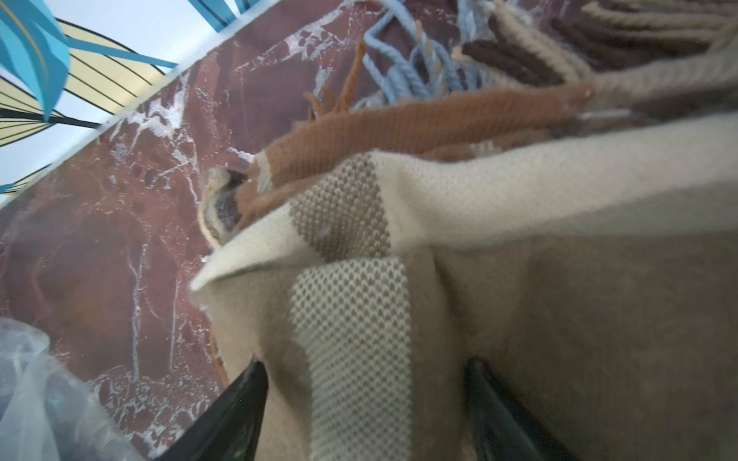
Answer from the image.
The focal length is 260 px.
what is the distance from camera to point (x=85, y=129) minus the distance to point (x=162, y=48)

Measured from the camera, point (x=85, y=129) sits behind point (x=162, y=48) by 4.3 cm.

Check whether the distance from the camera to point (x=193, y=362) exceeds 10 cm. Reply YES or NO.

YES

Need depth of point (x=243, y=215) from the camera.

From the viewpoint of this photo, point (x=243, y=215) is 11.3 cm away.

Point (x=83, y=234) — depth?

Point (x=83, y=234) has a depth from the camera of 23.8 cm.

Of point (x=90, y=130) and point (x=136, y=19), which lies nearer to the camera?

Of point (x=90, y=130) and point (x=136, y=19), the shallower in depth is point (x=136, y=19).

How far are point (x=83, y=234) and point (x=85, y=129) from each other?

Measured in 3D, the distance from point (x=83, y=234) to point (x=85, y=129) is 10.2 cm.

